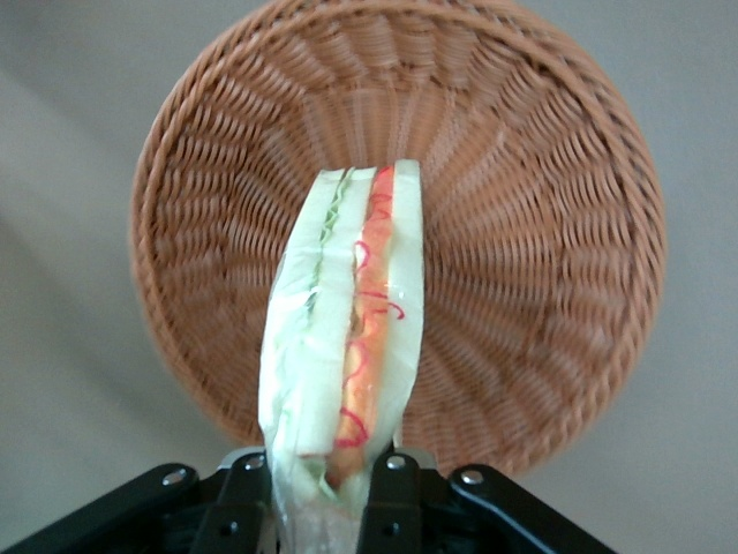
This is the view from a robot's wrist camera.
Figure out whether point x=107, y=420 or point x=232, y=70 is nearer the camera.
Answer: Point x=232, y=70
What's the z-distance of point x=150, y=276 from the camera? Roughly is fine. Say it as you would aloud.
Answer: Twenty-seven centimetres
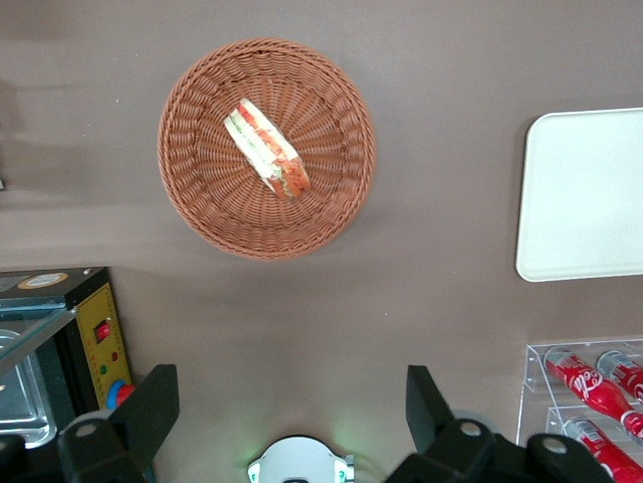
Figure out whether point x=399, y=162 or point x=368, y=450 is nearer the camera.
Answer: Point x=399, y=162
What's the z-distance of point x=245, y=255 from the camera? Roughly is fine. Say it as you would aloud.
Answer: Fifty-six centimetres
